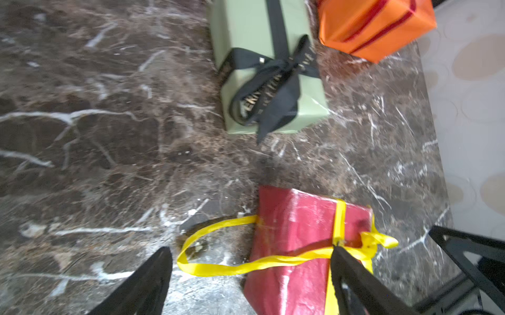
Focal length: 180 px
(1) The olive green box near (237, 17): offset from the fingertips, in the hand frame?
A. 0.6in left; 5.2in down; 7.5in forward
B. 0.6in left; 5.2in up; 7.5in forward
Solution: B
(2) Between the yellow ribbon near (372, 239) and the dark red paper-wrapped box near (297, 214), which sits closer to the tool tip?
A. the dark red paper-wrapped box
B. the yellow ribbon
Solution: A
